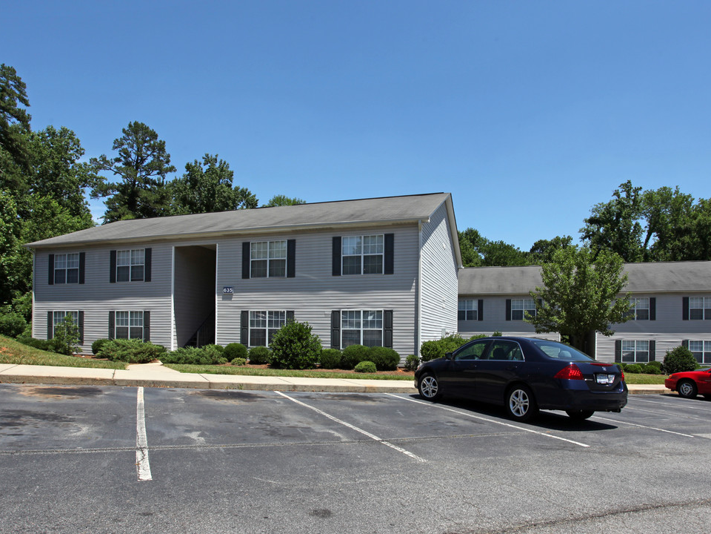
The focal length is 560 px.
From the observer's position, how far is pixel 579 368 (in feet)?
30.8

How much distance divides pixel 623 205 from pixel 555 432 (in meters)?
57.2

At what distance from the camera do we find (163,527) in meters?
4.35

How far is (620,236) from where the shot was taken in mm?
59490

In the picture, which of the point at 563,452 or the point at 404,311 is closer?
the point at 563,452

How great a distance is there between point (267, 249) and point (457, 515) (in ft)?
65.6

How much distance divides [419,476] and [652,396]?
1499cm

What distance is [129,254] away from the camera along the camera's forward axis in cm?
2667

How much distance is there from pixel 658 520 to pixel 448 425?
4547 millimetres

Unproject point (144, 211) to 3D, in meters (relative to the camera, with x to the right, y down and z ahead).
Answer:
(-22.03, -5.78, 59.64)

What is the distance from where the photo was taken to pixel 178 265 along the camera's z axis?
1017 inches

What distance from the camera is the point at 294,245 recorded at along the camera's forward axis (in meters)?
23.5

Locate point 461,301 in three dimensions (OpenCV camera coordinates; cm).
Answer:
(704, 228, 3669)

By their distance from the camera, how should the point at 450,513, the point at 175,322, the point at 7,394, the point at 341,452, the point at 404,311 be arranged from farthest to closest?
the point at 175,322 > the point at 404,311 > the point at 7,394 > the point at 341,452 > the point at 450,513

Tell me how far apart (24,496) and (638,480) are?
6.19 meters

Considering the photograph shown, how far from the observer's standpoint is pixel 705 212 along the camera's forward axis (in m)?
54.3

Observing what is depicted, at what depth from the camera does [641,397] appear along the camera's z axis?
683 inches

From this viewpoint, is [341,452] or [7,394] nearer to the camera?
[341,452]

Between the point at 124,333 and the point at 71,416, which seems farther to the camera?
the point at 124,333

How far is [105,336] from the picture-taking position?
2675 centimetres

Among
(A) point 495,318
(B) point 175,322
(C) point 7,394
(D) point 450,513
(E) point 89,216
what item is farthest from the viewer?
(E) point 89,216

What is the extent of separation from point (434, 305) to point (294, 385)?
38.1 feet

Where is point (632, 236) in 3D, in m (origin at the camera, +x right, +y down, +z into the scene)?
(29.94, -3.32, 59.06)
